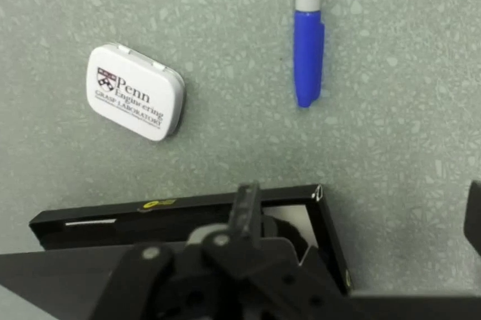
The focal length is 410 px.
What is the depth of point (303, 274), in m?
0.094
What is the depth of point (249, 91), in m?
0.241
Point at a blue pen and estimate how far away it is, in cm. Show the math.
Pixel: (310, 29)
Edges: (294, 27), (324, 28)
Apparent size = sqrt((324 - 294)^2 + (28 - 27)^2) = 30 px
Physical size: about 1.5 cm
Depth = focal length * physical size / apparent size = 410 * 1.5 / 30 = 20.5 cm
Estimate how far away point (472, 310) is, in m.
0.091
